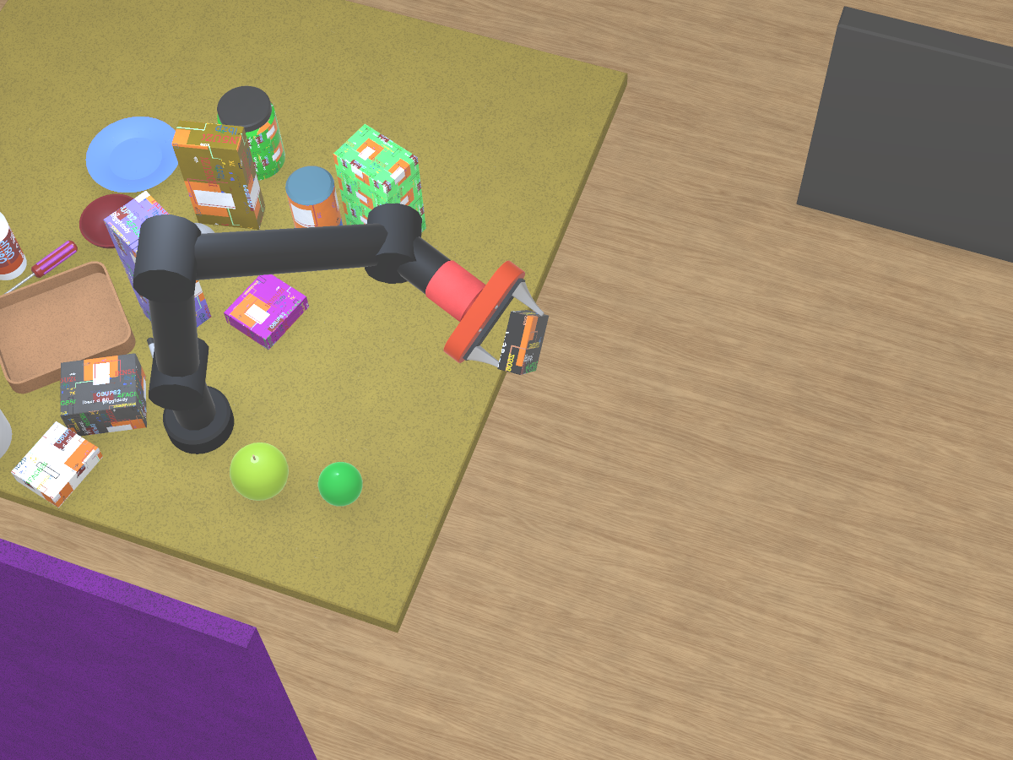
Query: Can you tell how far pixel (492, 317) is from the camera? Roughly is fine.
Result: Looks like 6 feet.
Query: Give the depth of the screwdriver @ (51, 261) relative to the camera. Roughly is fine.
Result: I'd estimate 7 feet.
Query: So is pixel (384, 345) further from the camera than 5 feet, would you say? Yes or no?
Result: Yes.
